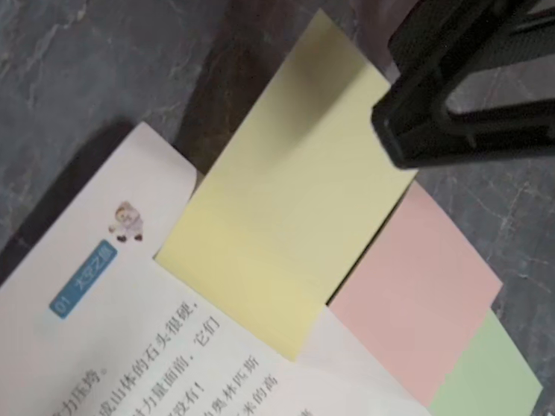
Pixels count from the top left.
further back: the spot at x=2, y=228 or the spot at x=525, y=282	The spot at x=525, y=282.
the spot at x=477, y=38 z distance from camera	4.6 in.
distance to the spot at x=528, y=214 minus distance to the spot at x=81, y=257	4.0 in.
depth offset the spot at x=365, y=69 relative to the spot at x=501, y=142	1.4 in.
the spot at x=365, y=69 → the spot at x=477, y=38 length	1.7 in.
straight-line distance the spot at x=81, y=257 to the spot at x=2, y=228	0.8 in.
